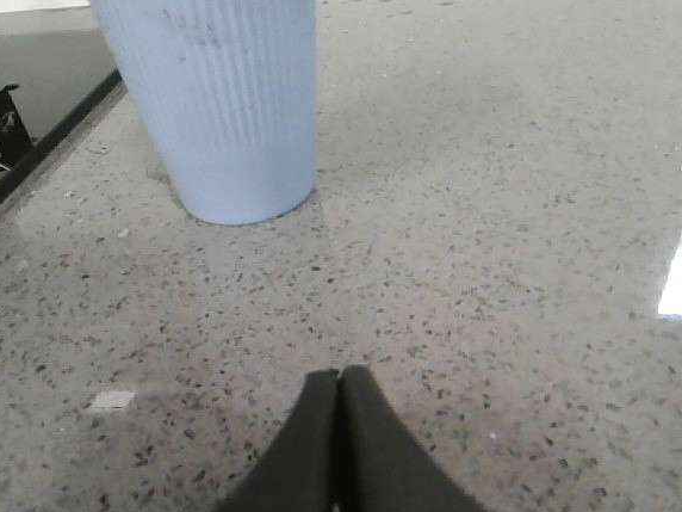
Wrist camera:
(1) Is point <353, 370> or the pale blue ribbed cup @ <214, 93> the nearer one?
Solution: point <353, 370>
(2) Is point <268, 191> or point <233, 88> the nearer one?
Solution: point <233, 88>
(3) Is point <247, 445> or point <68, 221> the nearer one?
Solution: point <247, 445>
